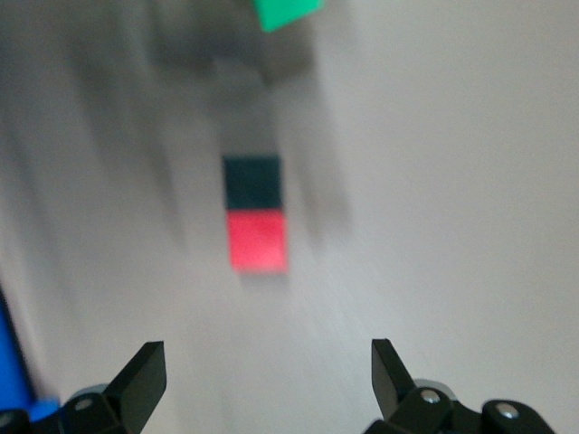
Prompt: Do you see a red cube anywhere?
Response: yes

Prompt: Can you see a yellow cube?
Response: no

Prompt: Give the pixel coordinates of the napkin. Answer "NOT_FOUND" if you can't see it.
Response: NOT_FOUND

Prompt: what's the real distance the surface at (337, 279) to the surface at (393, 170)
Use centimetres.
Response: 8.7 centimeters

